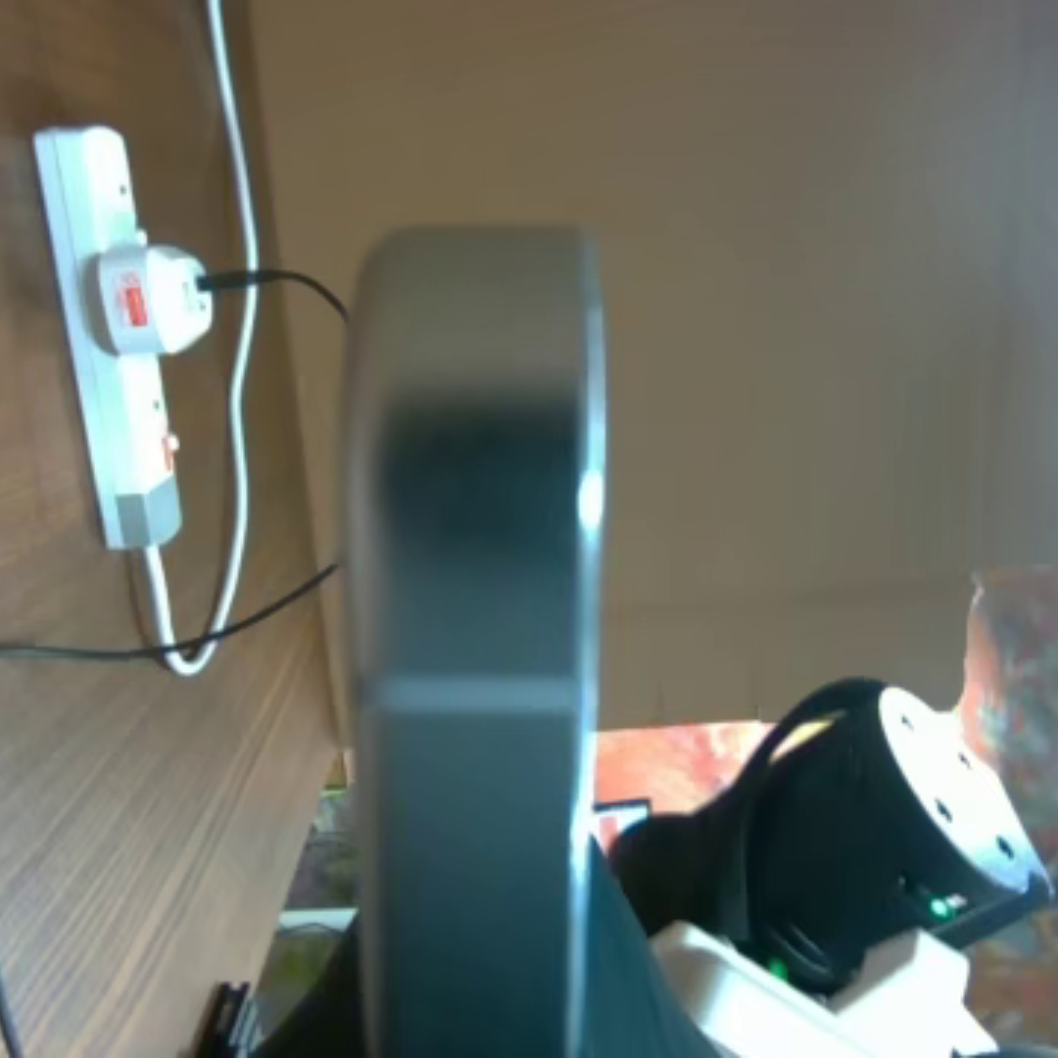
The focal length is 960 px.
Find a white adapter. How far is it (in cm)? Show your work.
Position in the image: (136, 307)
Edges: (107, 129), (174, 532)
Size in pixels = √((174 − 107)² + (532 − 129)²) = 409 px
Actual size ≈ 19.9 cm
Distance from the camera = focal length × actual size / size in pixels = 960 × 19.9 / 409 = 46.7 cm
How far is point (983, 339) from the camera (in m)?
0.84
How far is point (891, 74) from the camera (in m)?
0.78
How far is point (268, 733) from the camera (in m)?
0.74
